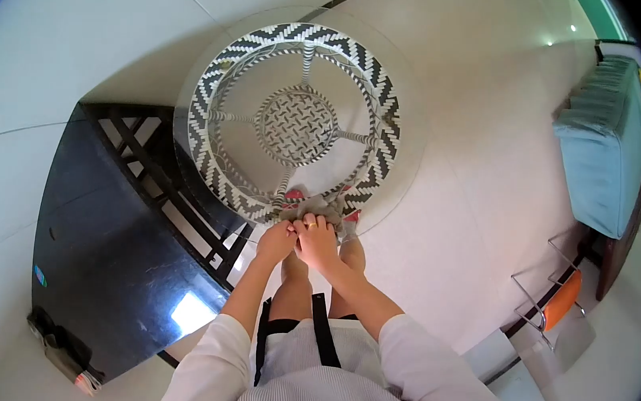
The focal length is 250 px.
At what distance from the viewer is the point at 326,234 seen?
512mm

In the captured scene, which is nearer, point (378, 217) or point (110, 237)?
point (110, 237)

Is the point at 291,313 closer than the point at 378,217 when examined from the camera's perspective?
Yes

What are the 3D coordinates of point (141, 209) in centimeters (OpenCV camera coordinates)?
(-34.3, 0.9, 38.3)

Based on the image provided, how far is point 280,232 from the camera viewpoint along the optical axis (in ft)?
1.605

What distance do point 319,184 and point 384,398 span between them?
0.965m

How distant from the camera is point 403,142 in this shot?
3.556ft

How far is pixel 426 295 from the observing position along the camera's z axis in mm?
1349

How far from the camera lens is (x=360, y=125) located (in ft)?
3.210

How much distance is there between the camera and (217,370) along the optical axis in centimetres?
23.6

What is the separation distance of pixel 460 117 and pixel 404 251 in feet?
2.469

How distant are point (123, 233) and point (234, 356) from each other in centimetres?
36.9

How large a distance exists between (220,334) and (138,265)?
1.034 feet

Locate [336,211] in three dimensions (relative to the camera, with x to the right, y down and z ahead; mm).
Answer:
(35, 24, 546)

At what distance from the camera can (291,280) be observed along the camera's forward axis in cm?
71.1

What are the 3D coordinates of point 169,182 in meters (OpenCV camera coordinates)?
(-0.352, -0.049, 0.499)

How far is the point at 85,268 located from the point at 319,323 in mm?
683

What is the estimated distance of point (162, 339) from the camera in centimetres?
49.2

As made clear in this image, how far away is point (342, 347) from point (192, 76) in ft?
2.178

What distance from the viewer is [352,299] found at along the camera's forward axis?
0.393m
